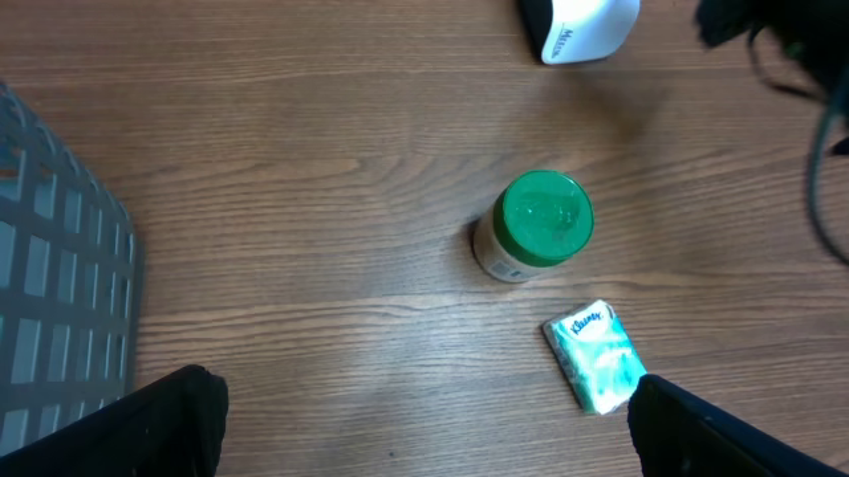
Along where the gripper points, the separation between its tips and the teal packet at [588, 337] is 19 cm.
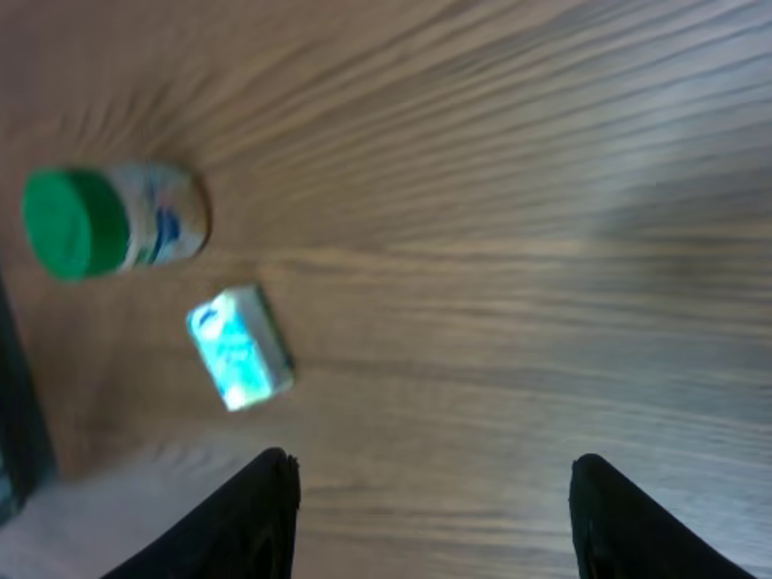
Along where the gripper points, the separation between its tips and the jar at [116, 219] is 22 cm.
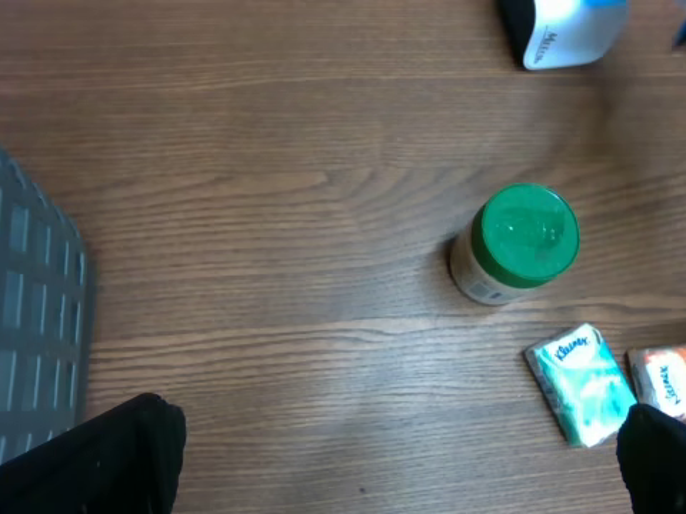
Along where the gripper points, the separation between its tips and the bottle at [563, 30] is 37 cm.
